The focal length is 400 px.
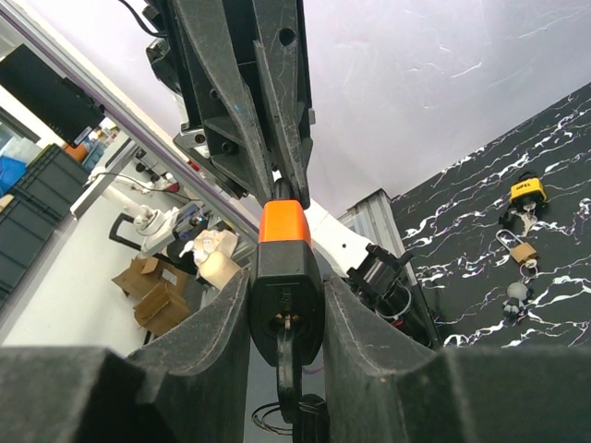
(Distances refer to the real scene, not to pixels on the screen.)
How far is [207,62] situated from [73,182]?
3.051 meters

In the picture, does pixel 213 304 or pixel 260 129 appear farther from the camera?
pixel 260 129

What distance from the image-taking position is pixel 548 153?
0.698 metres

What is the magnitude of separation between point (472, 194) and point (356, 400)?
767 millimetres

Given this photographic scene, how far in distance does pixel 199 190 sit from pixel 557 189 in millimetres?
645

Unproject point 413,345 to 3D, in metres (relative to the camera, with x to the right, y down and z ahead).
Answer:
(0.023, 0.024, 0.078)

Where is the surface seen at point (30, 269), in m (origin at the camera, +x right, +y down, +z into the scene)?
(-1.501, 0.270, 2.240)

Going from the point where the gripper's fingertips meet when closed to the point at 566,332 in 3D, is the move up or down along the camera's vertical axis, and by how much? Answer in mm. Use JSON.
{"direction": "down", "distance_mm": 122}

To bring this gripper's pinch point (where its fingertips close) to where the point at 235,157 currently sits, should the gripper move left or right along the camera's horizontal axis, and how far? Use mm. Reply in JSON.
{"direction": "left", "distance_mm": 25}

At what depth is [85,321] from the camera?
236.4 cm

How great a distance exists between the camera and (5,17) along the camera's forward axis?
0.635 metres

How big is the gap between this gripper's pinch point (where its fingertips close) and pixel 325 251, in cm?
44.3

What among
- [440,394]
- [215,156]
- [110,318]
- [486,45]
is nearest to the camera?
[440,394]

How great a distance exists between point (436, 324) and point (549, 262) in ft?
0.610

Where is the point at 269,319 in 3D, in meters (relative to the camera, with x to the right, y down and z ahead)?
(-0.008, 0.029, 0.117)

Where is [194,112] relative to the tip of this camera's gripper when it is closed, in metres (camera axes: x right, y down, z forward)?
(-0.048, -0.081, 0.077)

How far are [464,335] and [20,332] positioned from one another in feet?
7.340

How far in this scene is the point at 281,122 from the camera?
0.583 feet

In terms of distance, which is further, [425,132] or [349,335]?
[425,132]

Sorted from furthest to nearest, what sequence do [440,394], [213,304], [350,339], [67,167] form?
[67,167], [213,304], [350,339], [440,394]

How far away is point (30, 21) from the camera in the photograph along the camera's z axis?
65.2 centimetres

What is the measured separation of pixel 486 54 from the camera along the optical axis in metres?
0.745

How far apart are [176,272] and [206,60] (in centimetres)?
282.3

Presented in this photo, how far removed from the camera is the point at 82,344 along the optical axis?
2.283 metres

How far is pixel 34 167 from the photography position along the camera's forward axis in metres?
2.606

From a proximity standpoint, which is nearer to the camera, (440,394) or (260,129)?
(440,394)

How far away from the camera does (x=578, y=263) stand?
547 millimetres
